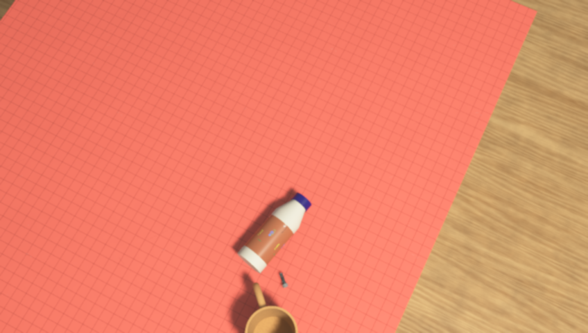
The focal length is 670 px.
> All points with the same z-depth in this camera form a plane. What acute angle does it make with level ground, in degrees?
19°.
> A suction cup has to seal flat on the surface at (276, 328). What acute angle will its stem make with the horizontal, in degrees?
90°.
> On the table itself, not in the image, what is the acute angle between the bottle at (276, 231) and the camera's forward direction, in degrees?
41°.
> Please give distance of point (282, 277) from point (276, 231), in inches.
2.9 inches.
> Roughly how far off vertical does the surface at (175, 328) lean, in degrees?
90°.
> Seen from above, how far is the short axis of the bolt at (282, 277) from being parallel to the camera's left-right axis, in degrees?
20°.
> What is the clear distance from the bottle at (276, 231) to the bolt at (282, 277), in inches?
0.9 inches.
